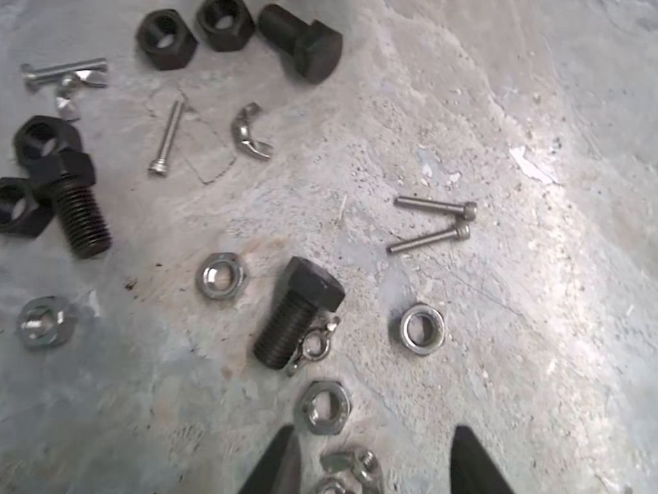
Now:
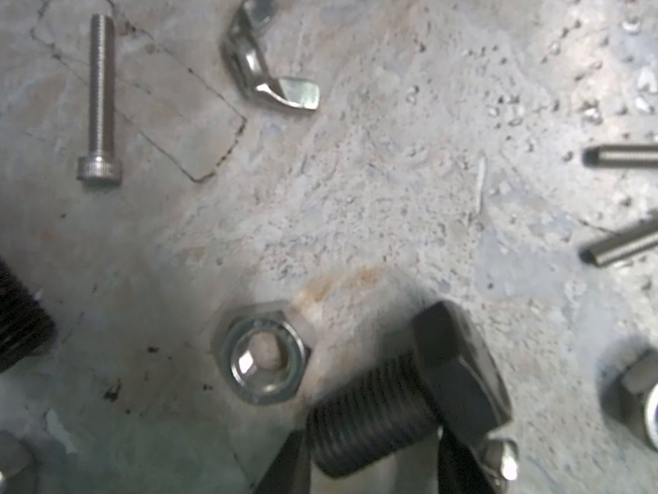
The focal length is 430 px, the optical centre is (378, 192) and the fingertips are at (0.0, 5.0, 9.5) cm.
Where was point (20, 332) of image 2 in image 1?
[98, 235]
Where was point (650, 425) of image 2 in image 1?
[402, 328]
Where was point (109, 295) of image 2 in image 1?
[144, 233]
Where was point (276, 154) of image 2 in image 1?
[246, 176]
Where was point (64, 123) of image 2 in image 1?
[146, 145]
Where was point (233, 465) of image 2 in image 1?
[185, 336]
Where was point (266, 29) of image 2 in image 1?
[254, 120]
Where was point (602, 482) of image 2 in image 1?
[384, 376]
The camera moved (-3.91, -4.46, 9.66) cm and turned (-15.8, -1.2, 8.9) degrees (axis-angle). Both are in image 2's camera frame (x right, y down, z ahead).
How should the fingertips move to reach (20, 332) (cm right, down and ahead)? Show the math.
Same point in image 1: (98, 235)
Lens distortion: small
With the camera's turn undone = (98, 235) rotated by (15.8, 1.2, -8.9) degrees = (112, 158)
Shift in y = 158 - 332 = -174 px
Pixels from centre = 158 - 192 = -34 px
Depth = (focal length × move down - pixels from centre × move ahead) / shift = (430 × (-4.46) - (-34) × 9.66) / (-174) = (-1917.8 - (-328.44)) / (-174) = -1589.36 / (-174) = 9.1 cm
Right of the camera ≈ -7.6 cm
Down from the camera ≈ 2.8 cm
From the fingertips = (right, down, depth) - fingertips = (-7.6, 2.8, 9.1) - (0.0, 5.0, 9.5) = (-7.6, -2.2, -0.4) cm
Is that point where the fingertips would close? no
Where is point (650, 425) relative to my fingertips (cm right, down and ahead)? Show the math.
Same point in image 1: (402, 328)
Lens distortion: small
With the camera's turn undone = (402, 328) rotated by (15.8, 1.2, -8.9) degrees = (421, 200)
Shift in x = 421 - 650 = -229 px
Pixels from centre = 421 - 378 = 43 px
Depth = (focal length × move right - pixels from centre × move ahead) / shift = (430 × (-3.91) - 43 × 9.66) / (-229) = (-1681.3 - 415.38) / (-229) = -2096.68 / (-229) = 9.2 cm
Right of the camera ≈ 5.8 cm
Down from the camera ≈ 4.7 cm
From the fingertips = (right, down, depth) - fingertips = (5.8, 4.7, 9.2) - (0.0, 5.0, 9.5) = (5.8, -0.3, -0.3) cm
Is that point where the fingertips would close? no
